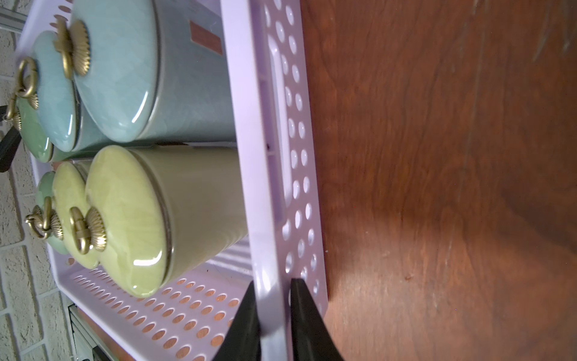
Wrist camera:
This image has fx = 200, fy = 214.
Is the tea canister at (163,217) sitting left or right of the fingertips? Answer in a sentence.
In the photo, the tea canister at (163,217) is found to the left of the gripper.

In the robot's wrist image, does the tool tip move up or down to aim at the tea canister at (163,217)? Answer in a sentence.
In the camera picture, the vertical way to aim at the tea canister at (163,217) is up.

Ignoring left-right and up-down, how far ahead of the fingers along the approach axis is the tea canister at (163,217)? Answer in a sentence.
Ignoring sideways offset, the tea canister at (163,217) is ahead of the fingertips along the approach axis by 1.9 centimeters.

